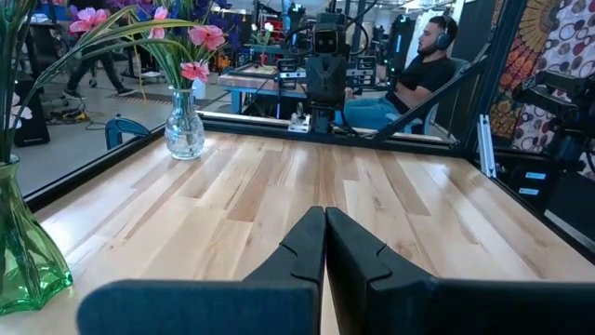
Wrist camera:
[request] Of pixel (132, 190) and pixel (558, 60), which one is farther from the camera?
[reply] pixel (558, 60)
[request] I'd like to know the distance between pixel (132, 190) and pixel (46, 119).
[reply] 3.87 m
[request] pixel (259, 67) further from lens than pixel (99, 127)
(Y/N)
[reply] N
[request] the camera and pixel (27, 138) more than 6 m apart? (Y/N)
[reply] N
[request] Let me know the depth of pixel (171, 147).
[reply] 0.57 m
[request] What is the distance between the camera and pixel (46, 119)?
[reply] 3.31 m
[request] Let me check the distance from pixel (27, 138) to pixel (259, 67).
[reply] 2.28 m
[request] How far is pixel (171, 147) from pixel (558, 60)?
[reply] 3.05 m
